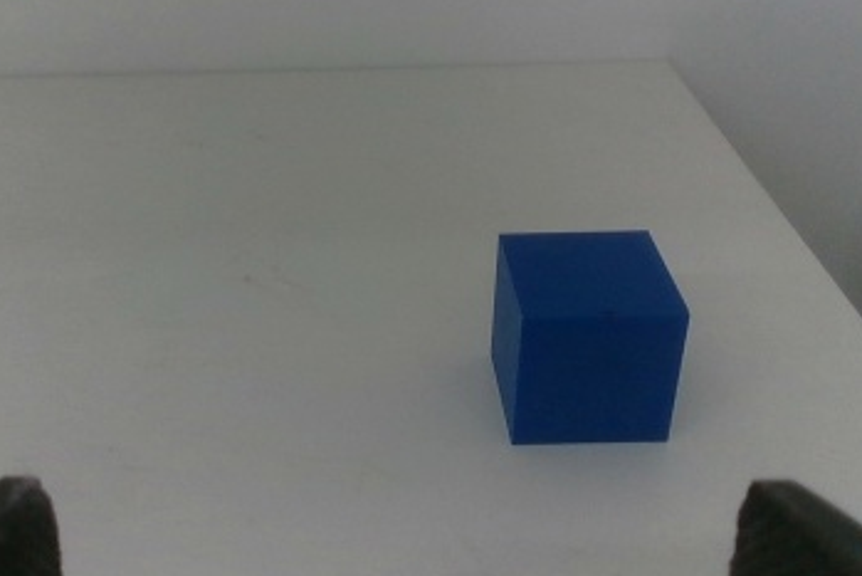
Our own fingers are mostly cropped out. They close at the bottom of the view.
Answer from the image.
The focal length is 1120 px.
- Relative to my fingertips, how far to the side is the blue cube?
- For the blue cube: 6.8cm right.
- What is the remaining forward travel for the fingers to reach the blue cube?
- Looks like 21.1cm.
